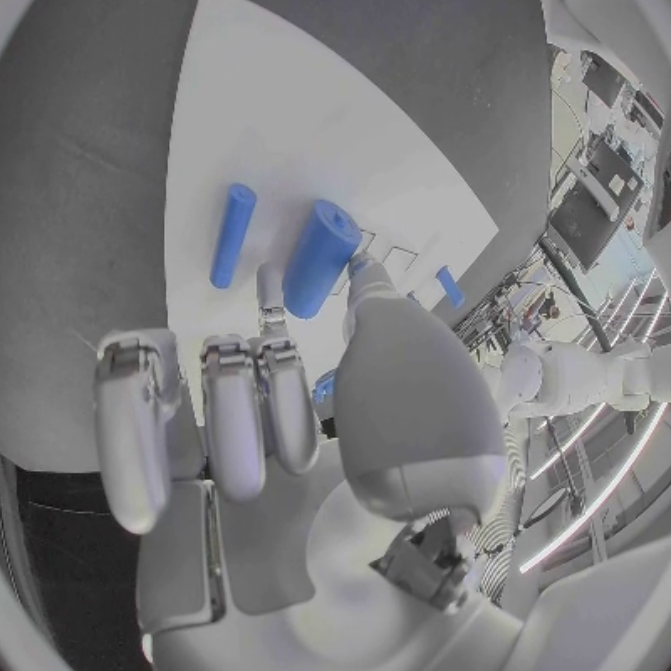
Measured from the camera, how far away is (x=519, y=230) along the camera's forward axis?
1.090ft

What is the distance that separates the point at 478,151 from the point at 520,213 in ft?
0.76

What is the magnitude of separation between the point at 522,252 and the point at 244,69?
0.66m

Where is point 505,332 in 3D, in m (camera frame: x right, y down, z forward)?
(0.881, 0.008, 0.983)

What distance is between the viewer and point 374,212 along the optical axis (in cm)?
15.3

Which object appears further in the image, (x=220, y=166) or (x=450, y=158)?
(x=450, y=158)

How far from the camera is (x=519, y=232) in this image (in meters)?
0.34

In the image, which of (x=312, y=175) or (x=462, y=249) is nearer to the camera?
(x=312, y=175)

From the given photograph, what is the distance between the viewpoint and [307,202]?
125 millimetres

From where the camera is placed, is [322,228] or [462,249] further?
[462,249]

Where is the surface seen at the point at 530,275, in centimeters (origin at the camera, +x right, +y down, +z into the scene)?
(70.3, -15.3, 62.2)

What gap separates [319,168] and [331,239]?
0.04m

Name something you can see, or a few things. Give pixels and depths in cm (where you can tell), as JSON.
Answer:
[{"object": "thinner blue peg", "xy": [232, 232], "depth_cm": 10.1}, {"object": "blue cylinder", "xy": [321, 255]}]

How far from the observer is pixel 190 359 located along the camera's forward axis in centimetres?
17.9

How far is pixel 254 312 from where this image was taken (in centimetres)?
17.5

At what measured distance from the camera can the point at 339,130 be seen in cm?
10.0

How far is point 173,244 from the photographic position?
4.03 inches

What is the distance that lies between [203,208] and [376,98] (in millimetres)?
105
